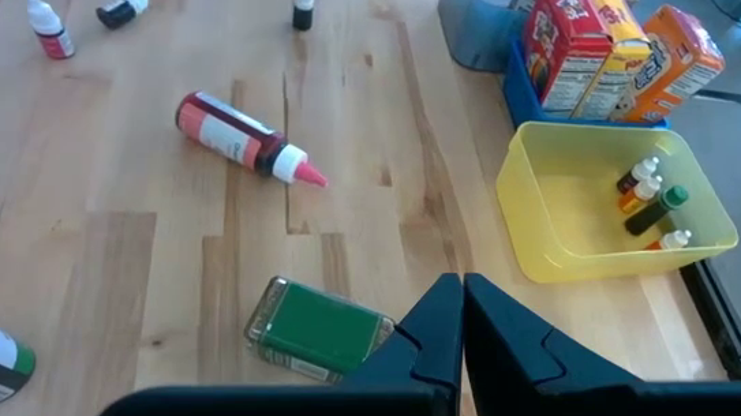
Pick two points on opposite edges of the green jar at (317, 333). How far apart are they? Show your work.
Real size: about 4.9 cm
Edges: (302, 374), (332, 294)
Size in pixels = sqrt((332 - 302)^2 + (374 - 294)^2) = 85 px
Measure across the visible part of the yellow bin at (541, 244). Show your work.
Real size: about 19.1 cm
Edges: (500, 206), (711, 187)
Size in pixels = sqrt((711 - 500)^2 + (206 - 187)^2) = 212 px
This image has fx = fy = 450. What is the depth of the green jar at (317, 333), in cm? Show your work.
Distance from the camera = focal length * real size / size in pixels = 450 * 4.9 / 85 = 25.9 cm
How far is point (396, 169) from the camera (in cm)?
39.1
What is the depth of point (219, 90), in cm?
38.0
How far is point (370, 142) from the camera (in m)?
0.40
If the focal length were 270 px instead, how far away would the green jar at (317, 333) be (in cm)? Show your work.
Distance from the camera = focal length * real size / size in pixels = 270 * 4.9 / 85 = 15.6 cm
